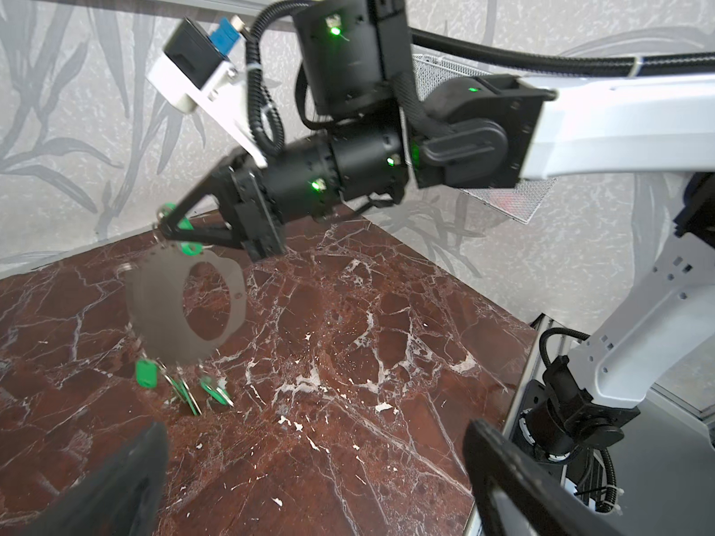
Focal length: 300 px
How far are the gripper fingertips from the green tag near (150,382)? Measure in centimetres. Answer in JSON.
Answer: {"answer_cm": 40.8}
